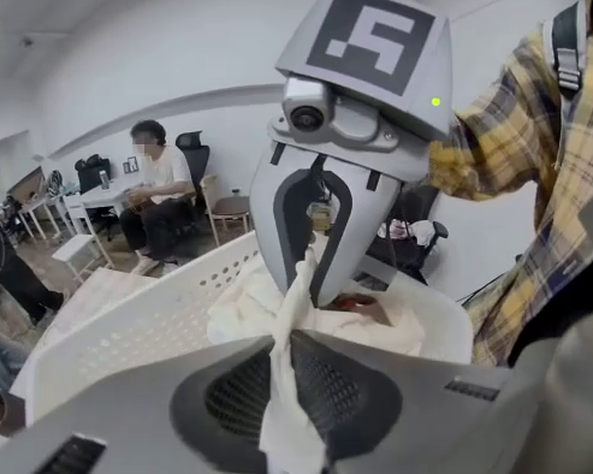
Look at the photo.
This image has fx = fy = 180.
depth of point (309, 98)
7.4 cm.
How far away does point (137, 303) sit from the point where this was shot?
13.1 cm.
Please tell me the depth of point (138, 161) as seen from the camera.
166.1 cm.
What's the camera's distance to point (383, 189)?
10.0 cm.
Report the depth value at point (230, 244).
20.6 cm.
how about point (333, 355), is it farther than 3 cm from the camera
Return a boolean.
True
